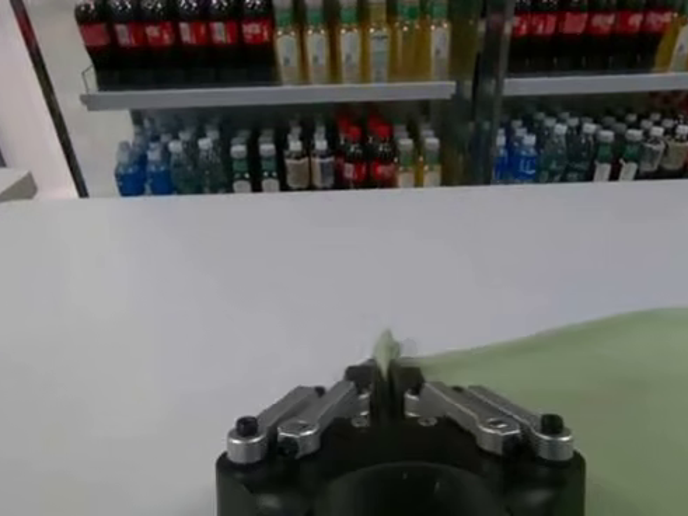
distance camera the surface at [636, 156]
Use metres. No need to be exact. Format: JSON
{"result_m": 0.86}
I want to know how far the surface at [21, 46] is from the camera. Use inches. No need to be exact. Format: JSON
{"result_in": 65}
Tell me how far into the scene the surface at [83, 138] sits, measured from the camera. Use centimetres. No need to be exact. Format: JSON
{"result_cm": 121}
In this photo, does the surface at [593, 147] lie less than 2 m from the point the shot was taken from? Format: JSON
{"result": true}
